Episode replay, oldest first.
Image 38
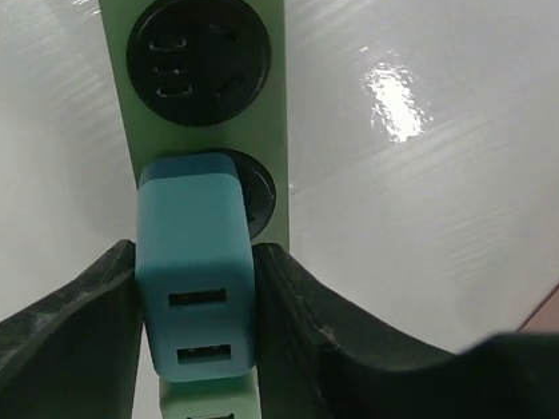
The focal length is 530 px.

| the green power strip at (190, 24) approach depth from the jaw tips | 3.0 centimeters |
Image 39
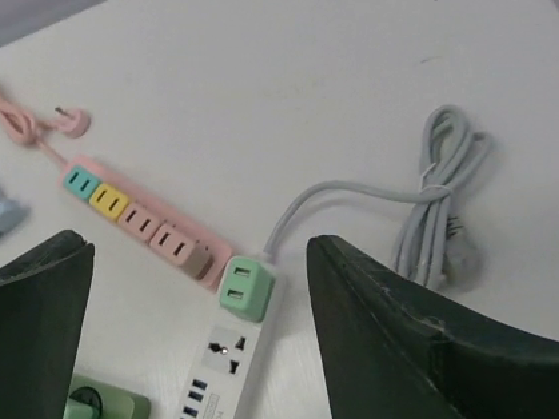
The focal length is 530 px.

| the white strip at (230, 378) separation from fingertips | 30.2 centimeters |
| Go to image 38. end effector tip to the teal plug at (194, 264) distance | 3.3 centimeters |
